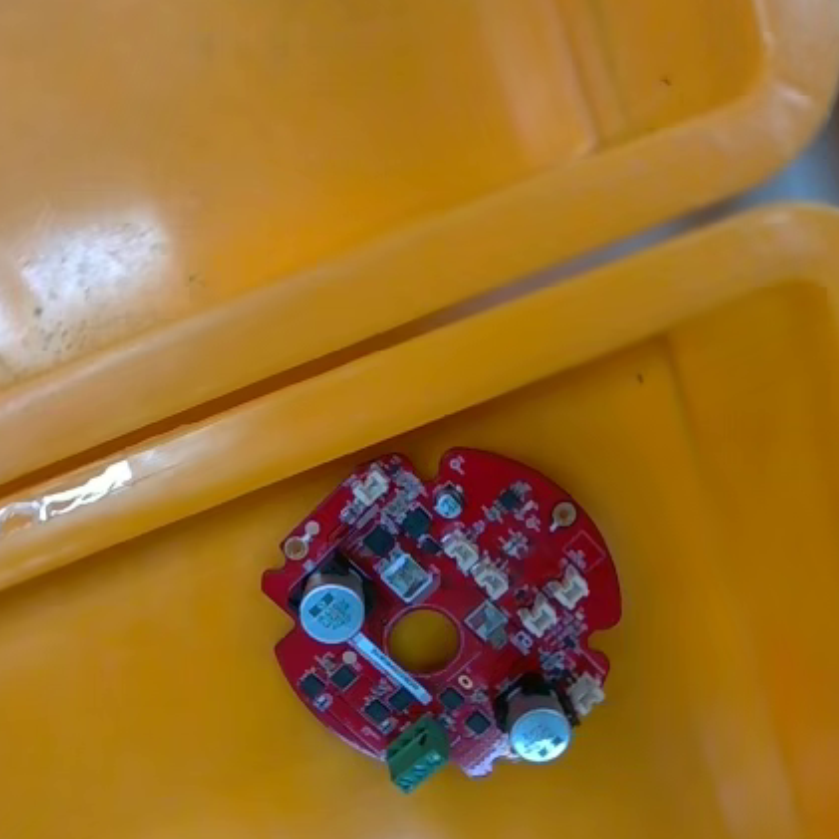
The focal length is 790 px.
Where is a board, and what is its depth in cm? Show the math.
Location: (449, 612)
Opposite edges: (276, 648), (616, 578)
Size in pixels = sqrt((616 - 276)^2 + (648 - 578)^2) = 347 px
Real size: about 9.2 cm
Depth = focal length * real size / size in pixels = 790 * 9.2 / 347 = 20.9 cm
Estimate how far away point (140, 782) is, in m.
0.214
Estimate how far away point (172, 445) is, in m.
0.137
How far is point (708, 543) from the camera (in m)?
0.222
